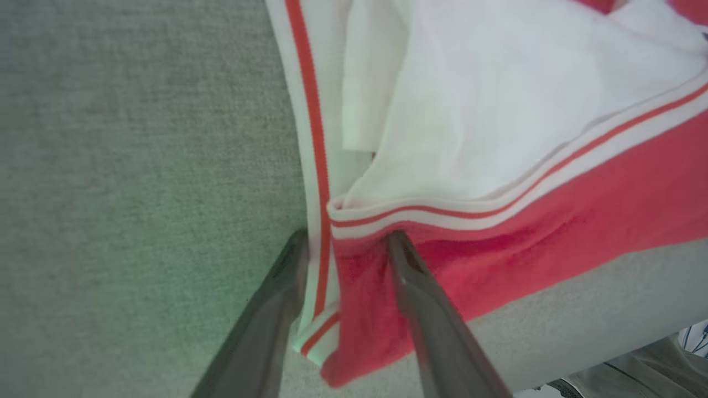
Please estimate how far the surface at 513,187 lies from the surface at 515,39. In meters, please. -> 0.051 m
If I drew a straight line from the surface at 440,188 to the surface at 267,213, how long would it be? In meters, please. -> 0.059 m
Measured from the camera, is the surface at 513,187 farther than the surface at 515,39? -> Yes
So is the surface at 379,159 further from the camera than 0.056 m, would you say? -> Yes
depth of the surface at 375,222
In meters, please. -> 0.095 m
In this picture, how far from the camera is the surface at 267,213? In meters, please. -> 0.088 m
